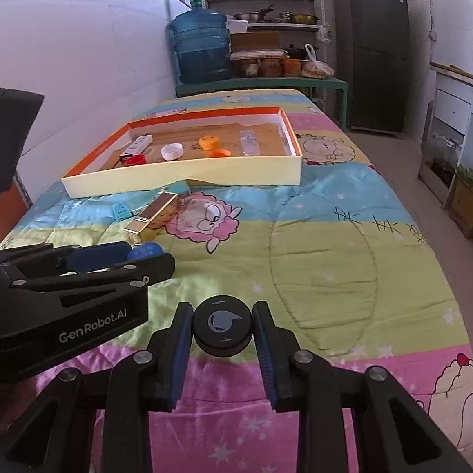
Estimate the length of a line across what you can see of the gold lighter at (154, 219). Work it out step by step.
True size: about 2.3 cm
Opposite edges: (144, 209), (162, 227)
Size in pixels = sqrt((162 - 144)^2 + (227 - 209)^2) = 25 px
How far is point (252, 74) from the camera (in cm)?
100.1
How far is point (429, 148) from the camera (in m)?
1.063
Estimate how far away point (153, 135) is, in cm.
43.6
